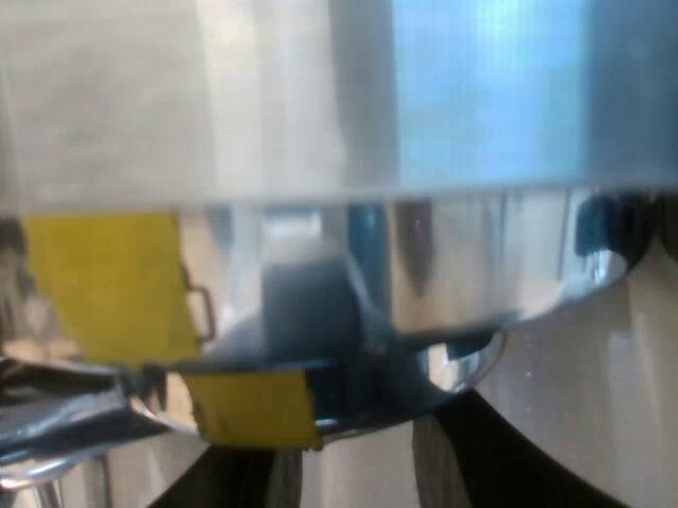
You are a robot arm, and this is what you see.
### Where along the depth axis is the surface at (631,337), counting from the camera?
15.5 centimetres

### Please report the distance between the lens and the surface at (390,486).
17.1 centimetres

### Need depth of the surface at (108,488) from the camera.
17.7 centimetres

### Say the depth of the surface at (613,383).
15.9 centimetres

